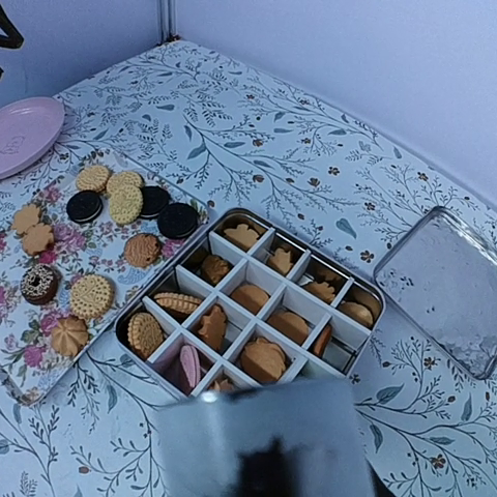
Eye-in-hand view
> Which thirds line would the pink plate @ <11, 139> have to cross the centre of the frame to reach: left or right?
right
> Which side of the image centre has room free of the tan dotted cookie @ <92, 292>, left or right?
right
